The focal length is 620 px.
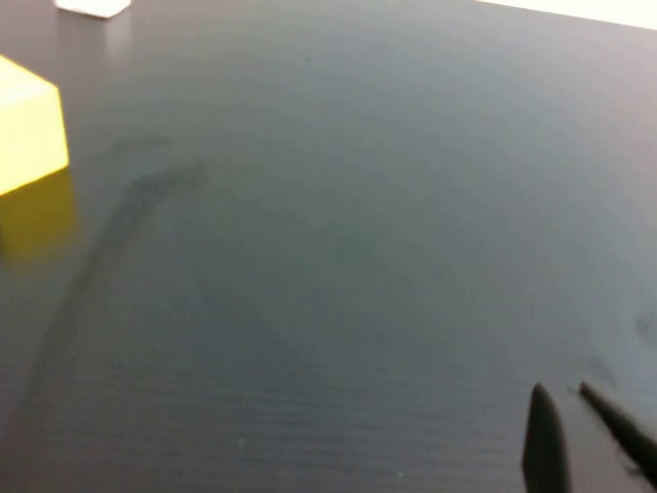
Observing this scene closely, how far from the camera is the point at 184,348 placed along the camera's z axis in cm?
18.2

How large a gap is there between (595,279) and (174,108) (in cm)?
19.3

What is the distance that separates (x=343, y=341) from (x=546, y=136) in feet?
0.617

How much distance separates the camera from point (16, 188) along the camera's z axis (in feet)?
0.737

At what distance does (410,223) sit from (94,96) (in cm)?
15.5

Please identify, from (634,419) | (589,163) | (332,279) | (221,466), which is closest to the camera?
(634,419)

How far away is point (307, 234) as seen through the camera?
231 mm

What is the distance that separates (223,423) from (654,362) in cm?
14.2

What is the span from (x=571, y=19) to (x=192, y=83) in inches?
12.43

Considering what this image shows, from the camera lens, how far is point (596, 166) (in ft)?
0.989

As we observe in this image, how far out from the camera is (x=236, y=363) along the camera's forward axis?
18.0 centimetres

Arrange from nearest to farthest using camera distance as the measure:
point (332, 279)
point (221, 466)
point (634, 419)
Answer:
point (634, 419) → point (221, 466) → point (332, 279)

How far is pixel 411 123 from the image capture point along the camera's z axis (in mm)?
310

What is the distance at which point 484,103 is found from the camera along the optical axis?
339 mm

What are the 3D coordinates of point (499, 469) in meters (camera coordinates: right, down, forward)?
(0.048, 0.058, 0.167)

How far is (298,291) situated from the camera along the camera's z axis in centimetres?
20.7

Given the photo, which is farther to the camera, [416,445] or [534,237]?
[534,237]

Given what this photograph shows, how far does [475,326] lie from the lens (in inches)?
8.14

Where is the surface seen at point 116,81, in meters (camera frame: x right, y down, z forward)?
(-0.097, -0.082, 0.297)

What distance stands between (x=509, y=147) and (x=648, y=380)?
0.462ft

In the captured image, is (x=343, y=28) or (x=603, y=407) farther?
(x=343, y=28)

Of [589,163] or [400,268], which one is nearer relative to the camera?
[400,268]

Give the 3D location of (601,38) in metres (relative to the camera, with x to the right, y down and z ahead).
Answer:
(0.202, -0.155, 0.449)
